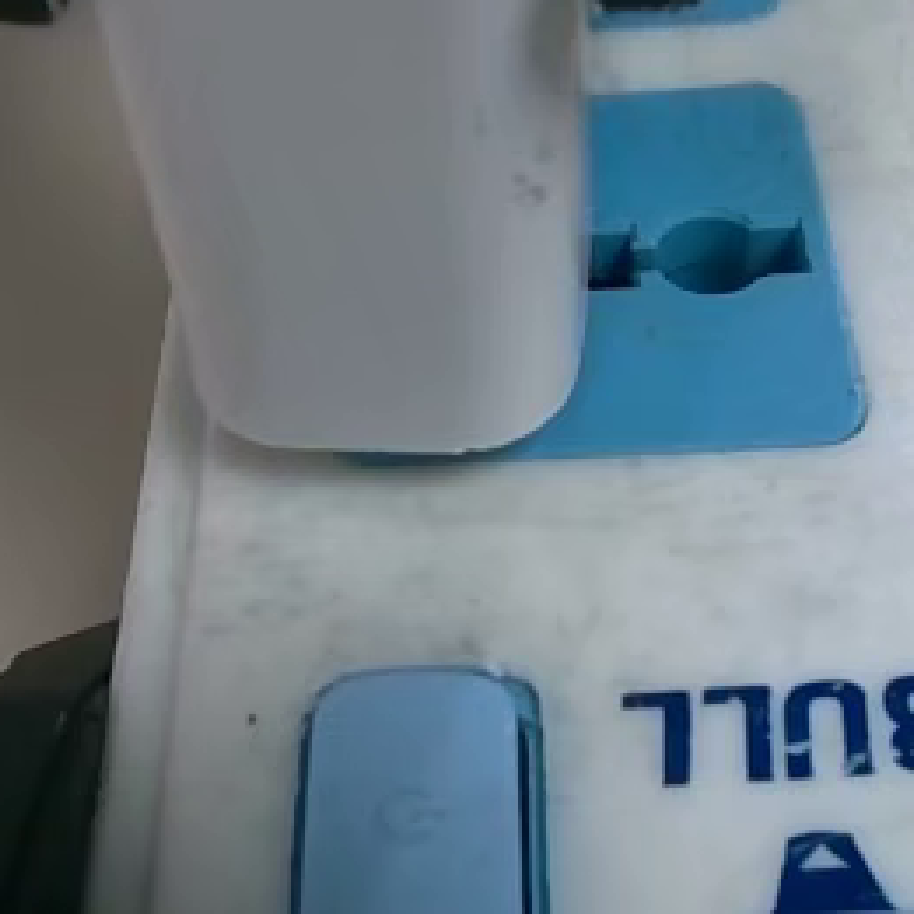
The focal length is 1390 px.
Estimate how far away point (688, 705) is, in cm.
7.6
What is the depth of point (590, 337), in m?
0.089
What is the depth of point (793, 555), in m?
0.081
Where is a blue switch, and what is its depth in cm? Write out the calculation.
Location: (418, 908)
Opposite edges: (295, 863), (541, 863)
Size in the image = 541 - 295 = 246 px
Physical size ≈ 1.3 cm
Depth = focal length * physical size / size in the image = 1390 * 1.3 / 246 = 7.3 cm
